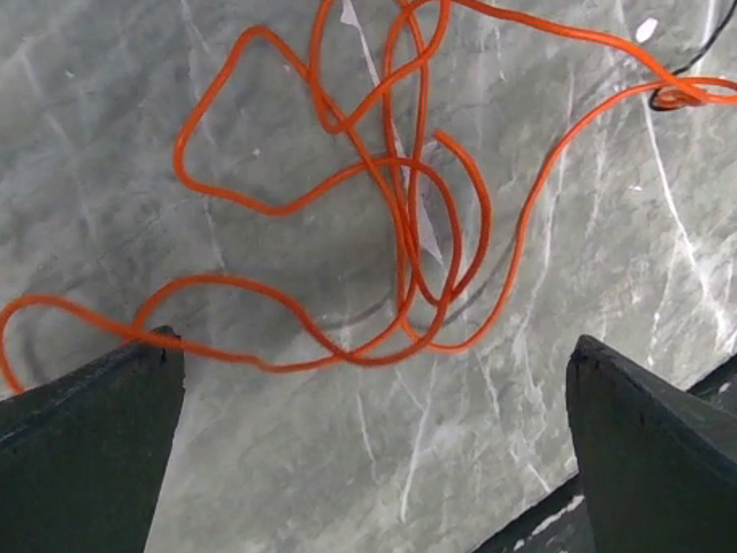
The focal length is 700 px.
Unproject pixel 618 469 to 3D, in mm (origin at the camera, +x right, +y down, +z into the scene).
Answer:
(40, 31, 110)

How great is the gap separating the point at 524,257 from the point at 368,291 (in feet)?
0.165

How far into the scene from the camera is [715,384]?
0.264m

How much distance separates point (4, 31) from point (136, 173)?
3.5cm

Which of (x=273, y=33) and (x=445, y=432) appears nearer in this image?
(x=273, y=33)

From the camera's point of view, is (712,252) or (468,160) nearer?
(468,160)

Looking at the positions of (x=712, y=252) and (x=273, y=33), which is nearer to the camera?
(x=273, y=33)

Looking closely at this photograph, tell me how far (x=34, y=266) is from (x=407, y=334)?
93mm

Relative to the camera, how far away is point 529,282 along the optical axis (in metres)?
0.205

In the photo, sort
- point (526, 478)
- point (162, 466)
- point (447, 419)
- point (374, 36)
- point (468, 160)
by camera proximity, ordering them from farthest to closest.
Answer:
point (526, 478) → point (447, 419) → point (468, 160) → point (374, 36) → point (162, 466)

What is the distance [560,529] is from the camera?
0.245m

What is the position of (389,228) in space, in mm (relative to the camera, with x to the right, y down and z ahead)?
(6, -12, 179)

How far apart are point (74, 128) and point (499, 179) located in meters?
0.106

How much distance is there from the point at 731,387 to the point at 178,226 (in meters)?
0.221

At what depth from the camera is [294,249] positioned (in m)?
0.170

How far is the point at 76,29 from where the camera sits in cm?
13.6

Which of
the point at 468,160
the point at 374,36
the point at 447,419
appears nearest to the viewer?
the point at 374,36

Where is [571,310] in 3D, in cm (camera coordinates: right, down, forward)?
(6.4, 1.1, 21.6)

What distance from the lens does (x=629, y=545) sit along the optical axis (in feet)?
0.343

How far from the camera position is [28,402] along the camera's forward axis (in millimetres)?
102

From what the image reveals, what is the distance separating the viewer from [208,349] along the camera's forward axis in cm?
16.8

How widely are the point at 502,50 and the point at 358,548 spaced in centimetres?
14.8

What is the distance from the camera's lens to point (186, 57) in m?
0.146
